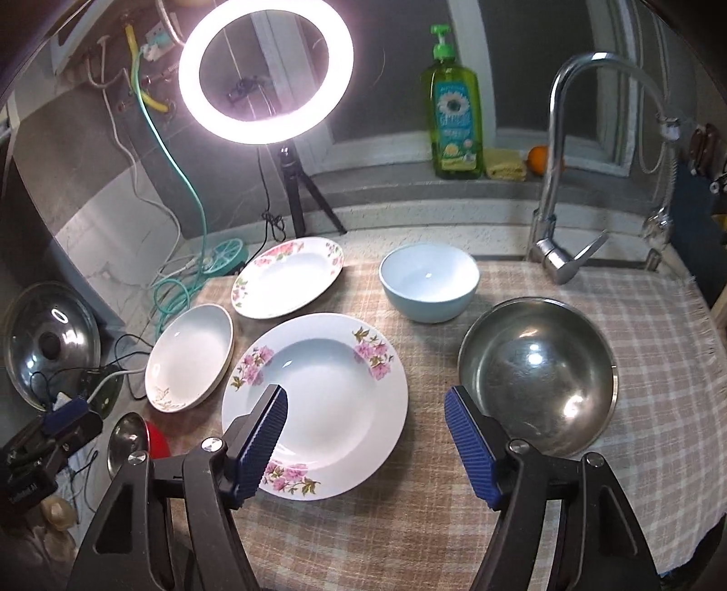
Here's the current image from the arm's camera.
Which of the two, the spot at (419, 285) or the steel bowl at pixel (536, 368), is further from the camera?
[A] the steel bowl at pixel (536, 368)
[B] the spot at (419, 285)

[B] the spot at (419, 285)

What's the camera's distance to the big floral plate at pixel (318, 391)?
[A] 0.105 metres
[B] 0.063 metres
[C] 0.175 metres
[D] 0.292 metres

[D] 0.292 metres

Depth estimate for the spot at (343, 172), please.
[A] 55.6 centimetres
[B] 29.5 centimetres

[A] 55.6 centimetres

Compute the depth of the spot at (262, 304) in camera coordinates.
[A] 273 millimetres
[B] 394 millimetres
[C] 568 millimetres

[B] 394 millimetres

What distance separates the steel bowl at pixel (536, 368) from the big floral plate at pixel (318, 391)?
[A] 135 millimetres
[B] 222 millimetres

[B] 222 millimetres

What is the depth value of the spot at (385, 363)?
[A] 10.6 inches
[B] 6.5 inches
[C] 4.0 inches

[A] 10.6 inches

